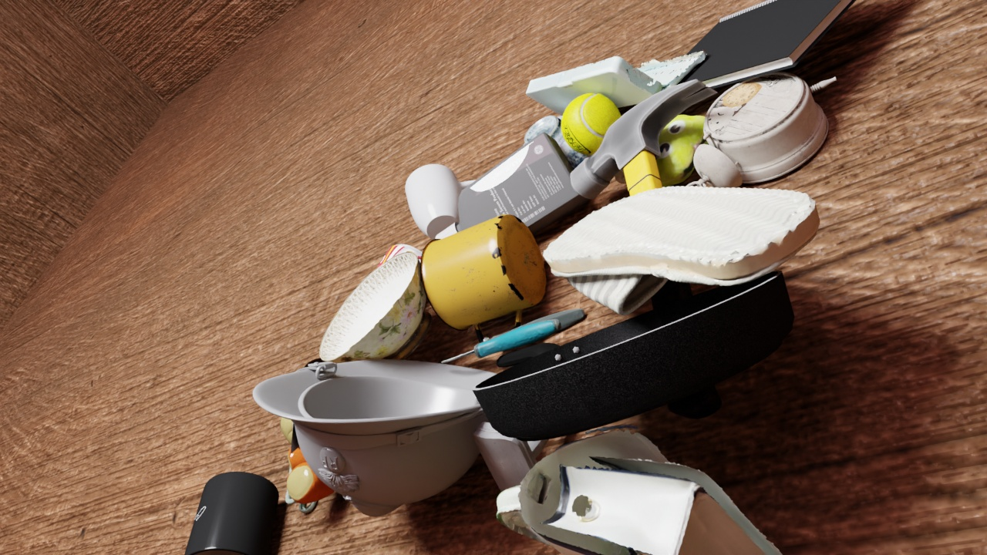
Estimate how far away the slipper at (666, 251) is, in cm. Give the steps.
Edges: (552, 274), (815, 205)
Physical span across the view ≈ 19.9 cm
Span in the image = √((815 - 552)² + (274 - 205)²) = 272 px
Focal length ≈ 710 px
Depth = focal length · physical span / span in the image = 710 · 19.9 / 272 = 51.9 cm
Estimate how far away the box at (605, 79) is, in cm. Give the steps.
Edges: (526, 88), (688, 73)
Physical span across the view ≈ 18.6 cm
Span in the image = √((688 - 526)² + (88 - 73)²) = 163 px
Depth = focal length · physical span / span in the image = 710 · 18.6 / 163 = 81.0 cm
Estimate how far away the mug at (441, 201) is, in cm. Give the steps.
Edges: (433, 163), (433, 239)
Physical span across the view ≈ 9.8 cm
Span in the image = 239 - 163 = 76 px
Depth = focal length · physical span / span in the image = 710 · 9.8 / 76 = 91.6 cm
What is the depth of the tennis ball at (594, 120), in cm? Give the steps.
Edges: (605, 95), (569, 146)
Physical span across the view ≈ 6.8 cm
Span in the image = √((605 - 569)² + (146 - 95)²) = 62 px
Depth = focal length · physical span / span in the image = 710 · 6.8 / 62 = 77.9 cm
